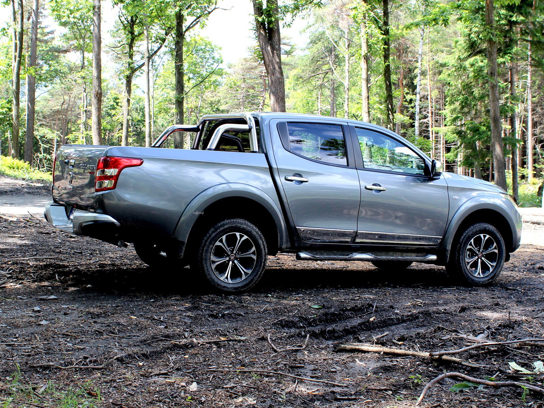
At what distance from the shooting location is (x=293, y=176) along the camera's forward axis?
5.29 meters

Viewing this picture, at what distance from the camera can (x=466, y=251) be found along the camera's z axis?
20.2 feet

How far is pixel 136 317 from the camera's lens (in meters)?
4.22

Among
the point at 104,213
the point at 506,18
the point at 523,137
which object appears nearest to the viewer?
the point at 104,213

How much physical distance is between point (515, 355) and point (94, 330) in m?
3.19

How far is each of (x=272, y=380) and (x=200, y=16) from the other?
23965 mm

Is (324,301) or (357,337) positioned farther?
(324,301)

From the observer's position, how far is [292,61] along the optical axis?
52.7 metres

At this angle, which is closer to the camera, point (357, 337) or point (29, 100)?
point (357, 337)

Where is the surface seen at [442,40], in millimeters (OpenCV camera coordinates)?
(13772, -13194, 38567)

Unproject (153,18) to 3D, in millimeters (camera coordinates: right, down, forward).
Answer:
(-5789, -9054, 23765)

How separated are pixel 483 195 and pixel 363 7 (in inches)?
622

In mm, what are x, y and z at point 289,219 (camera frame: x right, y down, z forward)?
(189, 169, 5278)

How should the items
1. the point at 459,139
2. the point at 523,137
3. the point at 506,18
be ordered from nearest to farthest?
the point at 506,18, the point at 459,139, the point at 523,137

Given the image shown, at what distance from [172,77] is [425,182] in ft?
128

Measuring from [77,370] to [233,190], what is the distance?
7.88 ft

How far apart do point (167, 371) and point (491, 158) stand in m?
27.2

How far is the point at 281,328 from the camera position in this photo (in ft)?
13.3

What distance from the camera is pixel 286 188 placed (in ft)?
17.2

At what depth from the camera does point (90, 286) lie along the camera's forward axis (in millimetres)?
5286

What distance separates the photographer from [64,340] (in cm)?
355

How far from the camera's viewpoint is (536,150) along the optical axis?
47.1 metres

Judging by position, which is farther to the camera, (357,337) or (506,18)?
(506,18)
